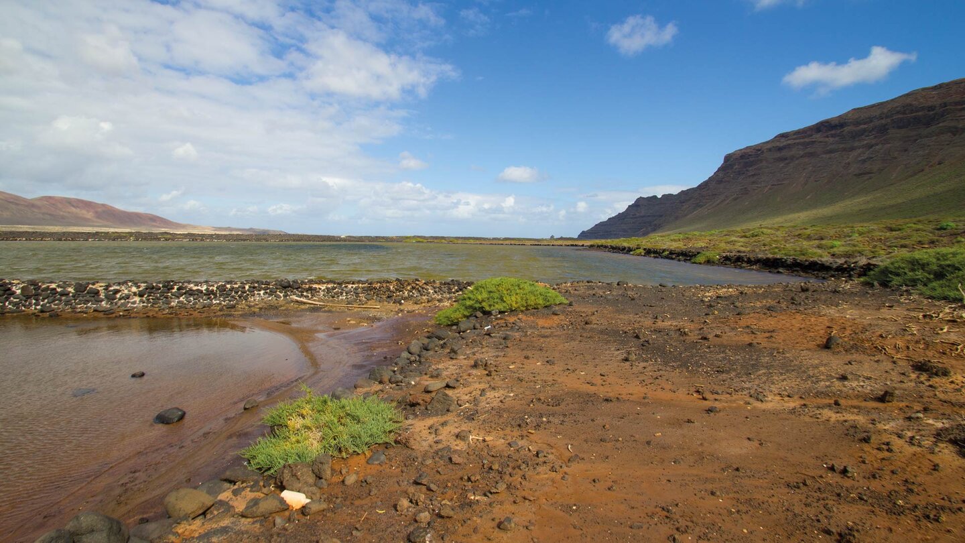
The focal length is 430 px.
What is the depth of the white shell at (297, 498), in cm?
430.9
